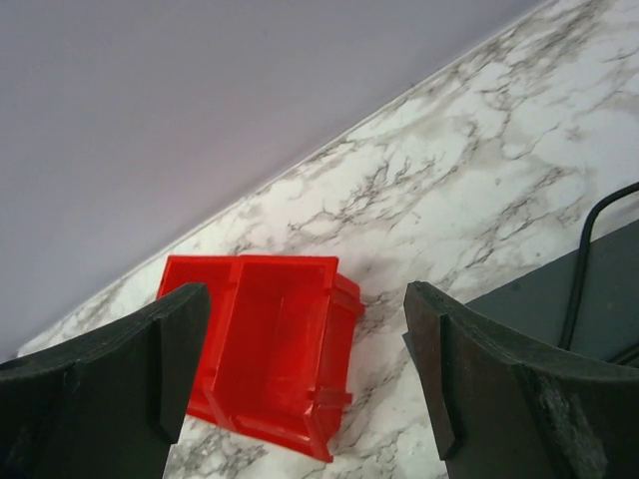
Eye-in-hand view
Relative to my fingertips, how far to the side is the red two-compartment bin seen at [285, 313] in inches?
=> left 1.4 in
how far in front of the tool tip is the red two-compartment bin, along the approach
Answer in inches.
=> 5.9 in
